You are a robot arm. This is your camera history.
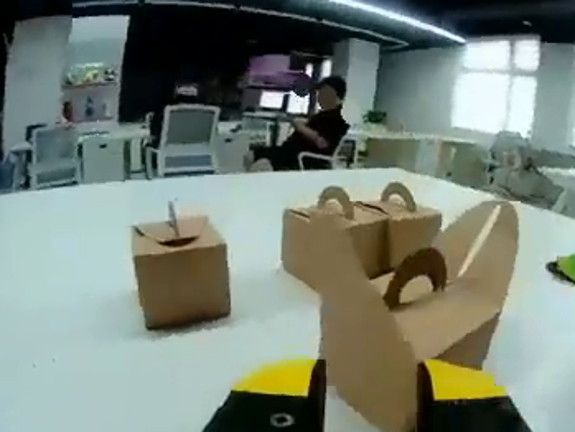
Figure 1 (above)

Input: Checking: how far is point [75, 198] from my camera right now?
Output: 0.79m.
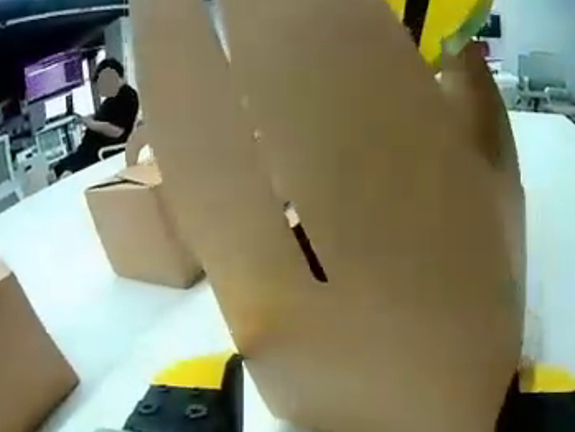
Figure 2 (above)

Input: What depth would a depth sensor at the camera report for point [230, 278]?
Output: 0.11m.
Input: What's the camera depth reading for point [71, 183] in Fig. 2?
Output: 0.74m.
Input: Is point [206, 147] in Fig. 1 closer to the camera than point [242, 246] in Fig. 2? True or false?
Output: False.
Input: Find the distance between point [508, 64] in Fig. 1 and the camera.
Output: 4.00m.
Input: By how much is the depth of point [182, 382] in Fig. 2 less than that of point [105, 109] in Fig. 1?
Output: 3.23m.
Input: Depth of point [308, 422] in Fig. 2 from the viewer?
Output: 0.13m.
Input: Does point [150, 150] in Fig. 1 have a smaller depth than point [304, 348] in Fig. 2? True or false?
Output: False.
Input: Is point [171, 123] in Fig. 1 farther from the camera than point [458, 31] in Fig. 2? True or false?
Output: True.
